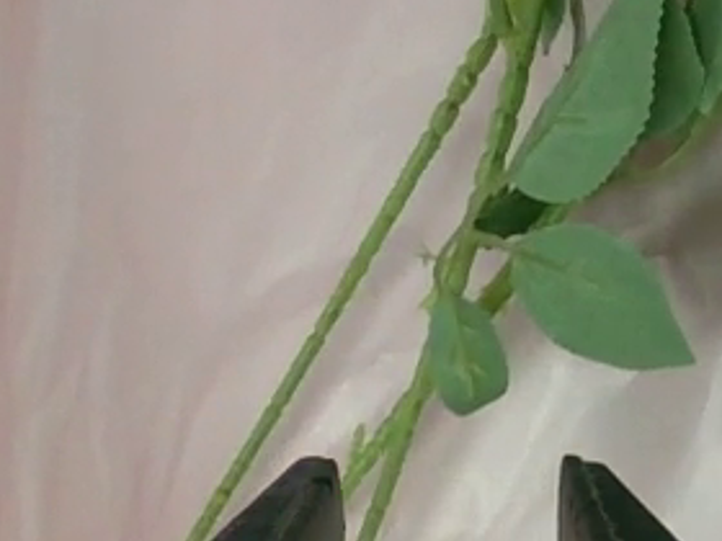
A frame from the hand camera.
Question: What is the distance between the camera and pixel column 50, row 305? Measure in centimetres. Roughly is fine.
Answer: 42

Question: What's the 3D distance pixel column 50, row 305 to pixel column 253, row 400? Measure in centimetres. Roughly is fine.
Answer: 11

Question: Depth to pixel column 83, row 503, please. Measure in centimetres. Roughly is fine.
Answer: 40

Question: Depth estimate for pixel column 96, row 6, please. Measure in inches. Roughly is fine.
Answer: 16

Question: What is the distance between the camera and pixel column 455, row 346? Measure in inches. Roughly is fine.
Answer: 10

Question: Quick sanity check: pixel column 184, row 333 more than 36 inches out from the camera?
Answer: No

